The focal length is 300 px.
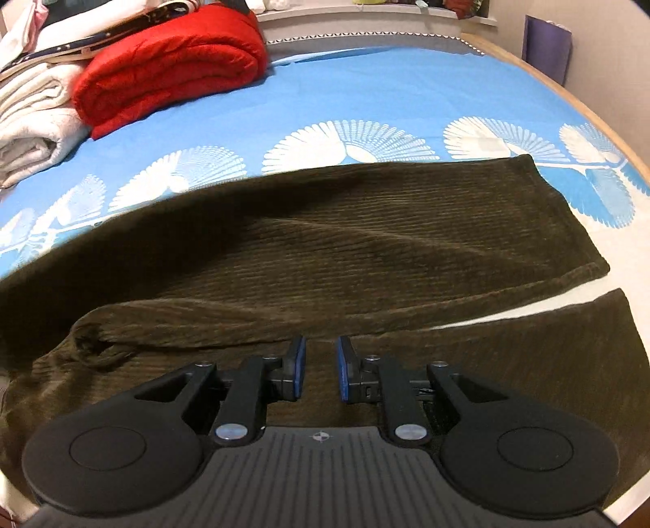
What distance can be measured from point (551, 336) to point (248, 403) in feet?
1.06

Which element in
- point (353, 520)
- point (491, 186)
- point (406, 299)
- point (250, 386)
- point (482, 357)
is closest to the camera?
point (353, 520)

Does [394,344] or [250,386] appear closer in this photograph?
[250,386]

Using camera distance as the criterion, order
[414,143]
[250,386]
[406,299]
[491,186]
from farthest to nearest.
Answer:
1. [414,143]
2. [491,186]
3. [406,299]
4. [250,386]

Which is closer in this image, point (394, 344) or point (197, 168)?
point (394, 344)

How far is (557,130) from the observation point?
0.47 metres

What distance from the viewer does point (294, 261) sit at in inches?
12.57

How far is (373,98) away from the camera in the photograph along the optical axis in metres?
0.57

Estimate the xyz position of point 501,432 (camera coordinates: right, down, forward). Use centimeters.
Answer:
(3.9, 3.5, 5.2)

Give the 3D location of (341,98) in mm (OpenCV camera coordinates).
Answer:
(39, -380, 583)

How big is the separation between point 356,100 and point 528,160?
0.37 metres

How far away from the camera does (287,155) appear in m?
0.47

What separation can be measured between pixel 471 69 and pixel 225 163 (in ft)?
2.51

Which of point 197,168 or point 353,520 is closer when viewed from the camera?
point 353,520

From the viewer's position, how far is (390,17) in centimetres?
89.0

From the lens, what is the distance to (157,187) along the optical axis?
18.47 inches

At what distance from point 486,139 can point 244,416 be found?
581 mm

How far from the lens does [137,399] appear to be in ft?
0.21

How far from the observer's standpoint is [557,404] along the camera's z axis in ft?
0.70

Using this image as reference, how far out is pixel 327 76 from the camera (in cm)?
67.0

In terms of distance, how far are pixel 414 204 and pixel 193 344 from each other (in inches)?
11.57

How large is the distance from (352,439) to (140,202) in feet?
1.76

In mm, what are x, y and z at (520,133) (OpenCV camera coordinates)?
(400, -285, 473)
